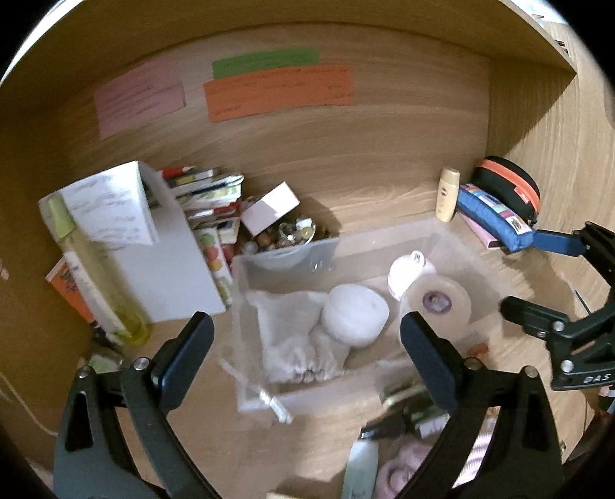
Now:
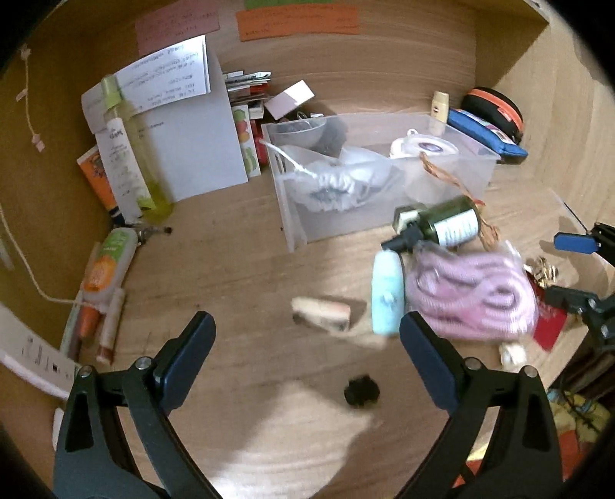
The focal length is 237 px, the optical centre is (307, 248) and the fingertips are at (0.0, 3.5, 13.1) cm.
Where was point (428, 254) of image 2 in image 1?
[405, 453]
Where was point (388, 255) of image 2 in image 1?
[365, 447]
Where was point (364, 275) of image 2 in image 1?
[340, 457]
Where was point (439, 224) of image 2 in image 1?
[423, 424]
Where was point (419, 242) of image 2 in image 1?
[399, 437]
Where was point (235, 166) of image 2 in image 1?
[209, 295]
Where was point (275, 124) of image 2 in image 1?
[249, 256]
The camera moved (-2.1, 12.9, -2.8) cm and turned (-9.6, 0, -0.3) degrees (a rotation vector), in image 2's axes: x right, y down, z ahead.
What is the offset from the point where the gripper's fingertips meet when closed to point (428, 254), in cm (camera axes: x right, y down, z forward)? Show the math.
Match in image 1: (405, 453)
Lens distortion: too large to triangulate
Depth ≈ 16.7 cm
Right of the camera ≈ 9.4 cm
Down from the camera ≈ 0.5 cm
Offset = (right, down, depth) - fingertips = (9.4, 0.5, 16.7) - (0.0, 3.5, 13.1) = (9.4, -3.0, 3.6) cm
Would the fingertips close on that exact spot? no
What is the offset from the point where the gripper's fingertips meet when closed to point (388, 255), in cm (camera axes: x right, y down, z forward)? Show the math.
Match in image 1: (365, 447)
Lens distortion: too large to triangulate
Depth ≈ 18.7 cm
Right of the camera ≈ 6.7 cm
Down from the camera ≈ 0.6 cm
Offset = (right, down, depth) - fingertips = (6.7, 0.6, 18.7) - (0.0, 3.5, 13.1) = (6.7, -2.9, 5.6) cm
Would the fingertips close on that exact spot? no
